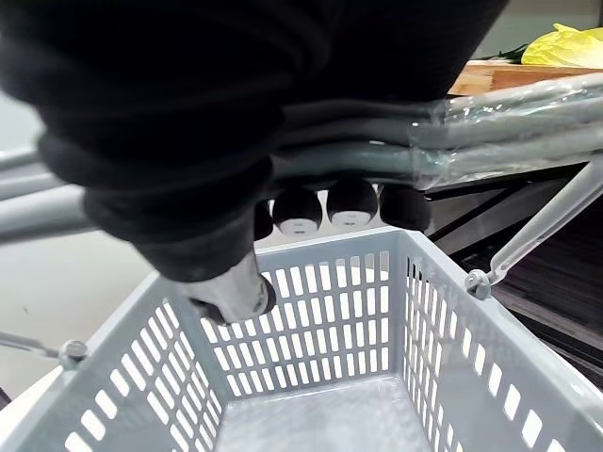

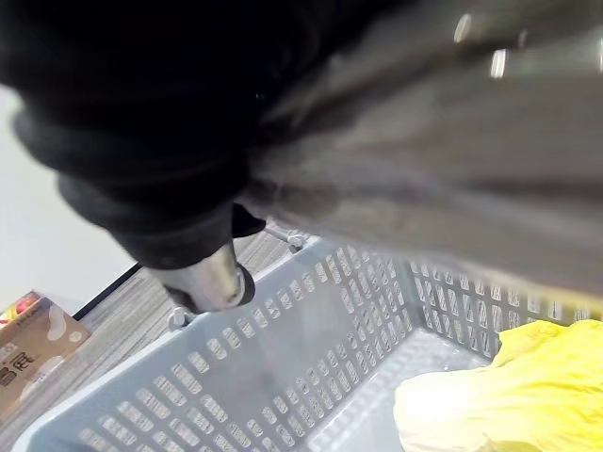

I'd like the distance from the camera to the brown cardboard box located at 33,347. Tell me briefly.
Roughly 48.2 in from the viewpoint.

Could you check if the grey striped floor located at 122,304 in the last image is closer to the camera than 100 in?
yes

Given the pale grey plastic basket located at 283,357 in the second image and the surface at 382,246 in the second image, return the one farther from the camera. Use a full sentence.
The pale grey plastic basket located at 283,357 in the second image is the more distant one.

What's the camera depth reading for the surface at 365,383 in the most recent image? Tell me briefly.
It's 11.8 in away.

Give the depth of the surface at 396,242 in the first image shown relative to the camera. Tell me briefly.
I'd say 10.4 in.

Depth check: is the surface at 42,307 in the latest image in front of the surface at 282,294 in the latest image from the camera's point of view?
no

